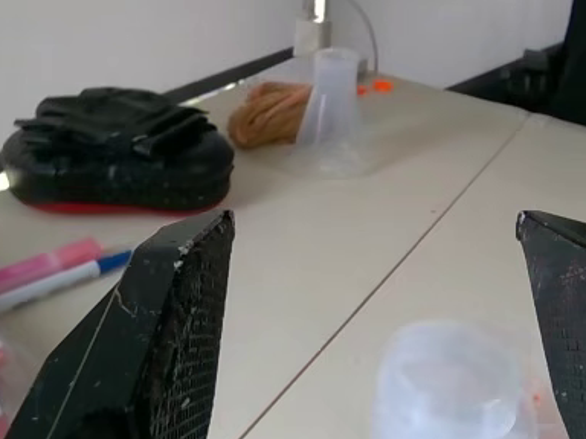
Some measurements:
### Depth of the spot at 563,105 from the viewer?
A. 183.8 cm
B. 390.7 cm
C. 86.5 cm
C

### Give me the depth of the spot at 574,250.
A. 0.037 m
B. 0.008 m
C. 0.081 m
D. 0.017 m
C

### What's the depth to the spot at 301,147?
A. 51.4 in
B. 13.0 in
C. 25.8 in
C

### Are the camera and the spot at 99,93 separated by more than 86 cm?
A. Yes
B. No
B

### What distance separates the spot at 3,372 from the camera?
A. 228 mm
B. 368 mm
B

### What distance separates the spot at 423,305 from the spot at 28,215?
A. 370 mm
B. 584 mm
A

